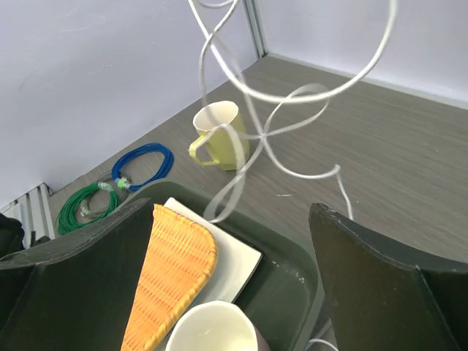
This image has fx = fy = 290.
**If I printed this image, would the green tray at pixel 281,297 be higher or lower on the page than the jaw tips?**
lower

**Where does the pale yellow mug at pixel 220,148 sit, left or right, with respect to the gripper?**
left

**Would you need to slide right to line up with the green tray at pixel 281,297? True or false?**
true

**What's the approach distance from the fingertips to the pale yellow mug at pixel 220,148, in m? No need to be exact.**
about 0.27 meters

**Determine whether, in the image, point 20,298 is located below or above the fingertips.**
below

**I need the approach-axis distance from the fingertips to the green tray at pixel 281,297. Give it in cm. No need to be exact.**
about 3 centimeters

